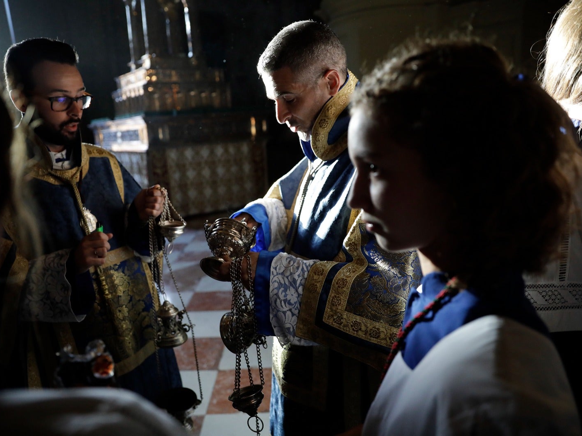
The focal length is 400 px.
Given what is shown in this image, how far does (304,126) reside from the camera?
133 cm

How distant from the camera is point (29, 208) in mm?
1181

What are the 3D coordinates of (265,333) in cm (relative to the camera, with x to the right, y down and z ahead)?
(-7, 32, 113)

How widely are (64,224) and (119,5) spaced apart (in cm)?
667

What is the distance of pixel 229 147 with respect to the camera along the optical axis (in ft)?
20.2

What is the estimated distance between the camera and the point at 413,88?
0.56m

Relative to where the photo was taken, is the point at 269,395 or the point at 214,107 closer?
the point at 269,395

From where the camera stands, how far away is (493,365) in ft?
1.51

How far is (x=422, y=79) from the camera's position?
547 millimetres

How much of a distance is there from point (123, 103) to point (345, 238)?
6.48m

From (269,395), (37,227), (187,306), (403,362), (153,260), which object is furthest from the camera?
(187,306)

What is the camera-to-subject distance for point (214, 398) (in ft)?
7.12

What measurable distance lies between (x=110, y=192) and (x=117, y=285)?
35 centimetres

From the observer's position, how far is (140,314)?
4.99 feet

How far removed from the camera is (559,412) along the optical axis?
1.43 ft

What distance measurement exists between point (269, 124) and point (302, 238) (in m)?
5.33

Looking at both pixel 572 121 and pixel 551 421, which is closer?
pixel 551 421

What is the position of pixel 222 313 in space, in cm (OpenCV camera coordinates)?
(-54, 74, 315)

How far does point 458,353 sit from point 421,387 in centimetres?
7

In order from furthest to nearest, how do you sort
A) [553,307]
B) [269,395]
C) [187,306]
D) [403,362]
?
1. [187,306]
2. [269,395]
3. [553,307]
4. [403,362]

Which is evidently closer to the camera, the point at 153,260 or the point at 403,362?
the point at 403,362

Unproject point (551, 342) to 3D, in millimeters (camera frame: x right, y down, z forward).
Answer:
(333, 160, 524)

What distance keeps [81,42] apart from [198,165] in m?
2.83
